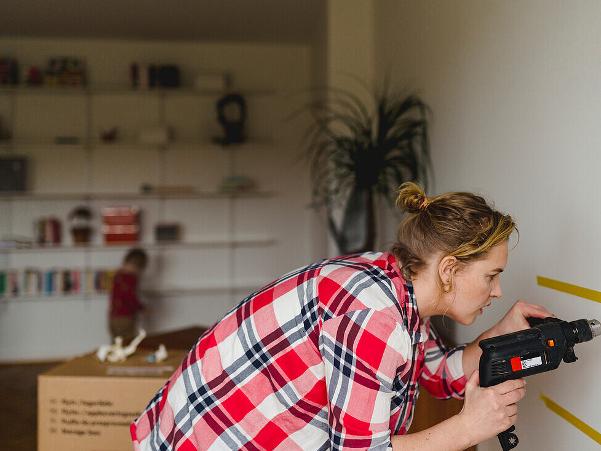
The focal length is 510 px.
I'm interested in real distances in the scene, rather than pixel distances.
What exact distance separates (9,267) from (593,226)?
4797 millimetres

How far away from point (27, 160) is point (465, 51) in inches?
162

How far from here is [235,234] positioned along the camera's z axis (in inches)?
191

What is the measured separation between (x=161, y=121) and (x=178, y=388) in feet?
13.1

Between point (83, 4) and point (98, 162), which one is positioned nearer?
point (83, 4)

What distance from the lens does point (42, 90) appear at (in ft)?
14.8

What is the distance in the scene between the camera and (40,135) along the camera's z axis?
461 centimetres

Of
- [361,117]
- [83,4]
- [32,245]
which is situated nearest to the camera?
[361,117]

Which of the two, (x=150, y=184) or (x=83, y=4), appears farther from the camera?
(x=150, y=184)

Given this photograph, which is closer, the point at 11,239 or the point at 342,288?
the point at 342,288

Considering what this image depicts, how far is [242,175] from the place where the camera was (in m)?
4.81

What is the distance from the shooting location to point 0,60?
4.48 metres

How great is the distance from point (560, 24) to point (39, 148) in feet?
14.9

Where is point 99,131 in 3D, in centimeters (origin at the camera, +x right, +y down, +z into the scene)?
(-182, -86, 466)

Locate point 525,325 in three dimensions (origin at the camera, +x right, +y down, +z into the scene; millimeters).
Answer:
(485, 215, 1087)

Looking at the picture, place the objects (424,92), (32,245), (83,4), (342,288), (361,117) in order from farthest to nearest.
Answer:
(32,245) > (83,4) > (361,117) > (424,92) > (342,288)

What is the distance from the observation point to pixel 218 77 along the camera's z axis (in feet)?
15.2

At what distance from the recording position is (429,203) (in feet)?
3.37

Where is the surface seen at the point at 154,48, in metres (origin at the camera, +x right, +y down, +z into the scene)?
(-1.35, -1.64, 4.72)

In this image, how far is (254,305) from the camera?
1.03 m

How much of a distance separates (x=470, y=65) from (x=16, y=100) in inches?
168

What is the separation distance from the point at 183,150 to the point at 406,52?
2806 mm

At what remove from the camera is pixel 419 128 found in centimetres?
221
